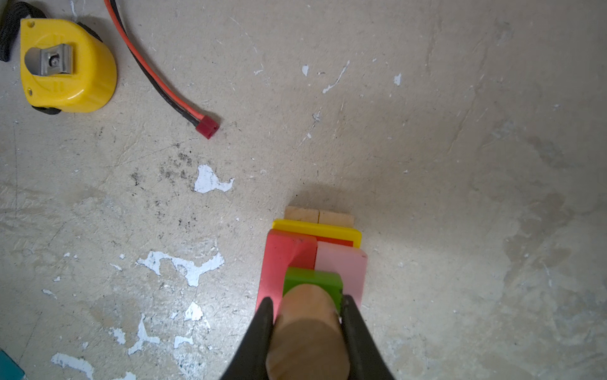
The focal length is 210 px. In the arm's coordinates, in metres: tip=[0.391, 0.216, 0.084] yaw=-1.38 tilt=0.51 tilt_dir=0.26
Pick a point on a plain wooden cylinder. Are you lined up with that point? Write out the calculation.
Plain wooden cylinder: pixel (307, 331)
Where the gripper would land: (300, 310)
Offset right in the image ≈ 0.003 m
Offset up in the image ≈ 0.006 m (as if seen from straight overhead; perspective puts the point's pixel below the landing spot)
Image right, in the arm's axes = (cos(yaw), sin(yaw)) = (cos(-1.38), sin(-1.38)) = (0.190, -0.982)
Image up, in the arm's axes = (-sin(yaw), cos(yaw)) = (0.982, 0.190)
Move = offset right × image right + offset up × image up = 0.003 × (0.190, -0.982) + 0.006 × (0.982, 0.190) = (0.006, -0.002) m
New position = tip + move = (0.391, 0.216) + (0.006, -0.002) = (0.397, 0.214) m
Length of the move = √(0.006² + (-0.002)²) = 0.006 m
Lined up (within 0.02 m)? 0.006 < 0.02, so yes
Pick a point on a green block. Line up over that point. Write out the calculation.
Green block: pixel (312, 279)
Where the gripper would land: (300, 310)
Offset right in the image ≈ 0.006 m
Offset up in the image ≈ 0.009 m
Image right, in the arm's axes = (cos(yaw), sin(yaw)) = (cos(-1.38), sin(-1.38)) = (0.190, -0.982)
Image up, in the arm's axes = (-sin(yaw), cos(yaw)) = (0.982, 0.190)
Move = offset right × image right + offset up × image up = 0.006 × (0.190, -0.982) + 0.009 × (0.982, 0.190) = (0.010, -0.004) m
New position = tip + move = (0.391, 0.216) + (0.010, -0.004) = (0.401, 0.212) m
Length of the move = √(0.010² + (-0.004)²) = 0.011 m
Lined up before the move (within 0.02 m)? 0.011 < 0.02, so yes
